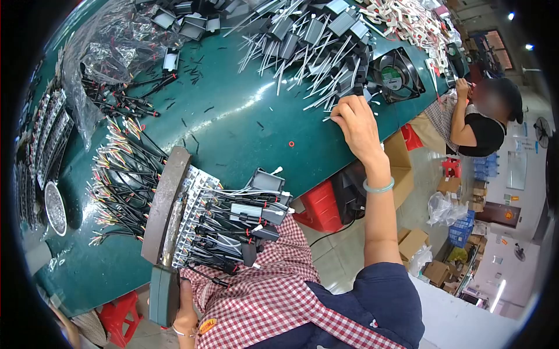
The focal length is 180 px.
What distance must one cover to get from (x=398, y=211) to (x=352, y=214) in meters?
1.192

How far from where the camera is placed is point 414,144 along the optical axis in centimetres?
92.2

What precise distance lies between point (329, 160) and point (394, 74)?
0.851 ft

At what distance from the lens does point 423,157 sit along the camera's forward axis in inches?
63.14

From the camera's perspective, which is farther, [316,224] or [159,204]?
[316,224]

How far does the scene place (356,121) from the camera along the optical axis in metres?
0.287

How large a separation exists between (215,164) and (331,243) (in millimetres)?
1166

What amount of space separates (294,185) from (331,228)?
1.277 ft

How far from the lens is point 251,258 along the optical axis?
0.279 m

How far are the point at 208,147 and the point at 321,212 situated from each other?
0.455 m

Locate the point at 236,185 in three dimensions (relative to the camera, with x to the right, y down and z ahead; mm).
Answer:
(-83, 18, 297)

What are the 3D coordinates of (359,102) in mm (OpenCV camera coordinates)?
(135, -134, 294)

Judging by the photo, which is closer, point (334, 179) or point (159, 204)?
point (159, 204)

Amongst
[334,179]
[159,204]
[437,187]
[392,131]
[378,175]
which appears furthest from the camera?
[437,187]

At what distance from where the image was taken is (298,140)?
0.327 meters

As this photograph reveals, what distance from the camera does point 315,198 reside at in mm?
609

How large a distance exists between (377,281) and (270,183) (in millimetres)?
245

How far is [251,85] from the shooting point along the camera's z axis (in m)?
0.292

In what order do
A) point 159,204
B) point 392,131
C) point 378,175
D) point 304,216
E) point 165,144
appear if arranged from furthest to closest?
point 304,216 → point 392,131 → point 378,175 → point 165,144 → point 159,204

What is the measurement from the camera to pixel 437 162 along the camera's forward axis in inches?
66.89

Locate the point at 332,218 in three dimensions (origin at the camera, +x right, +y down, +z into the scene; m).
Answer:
(0.170, 0.158, 0.632)

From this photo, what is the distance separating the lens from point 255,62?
0.942 ft

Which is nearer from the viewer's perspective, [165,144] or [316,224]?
[165,144]
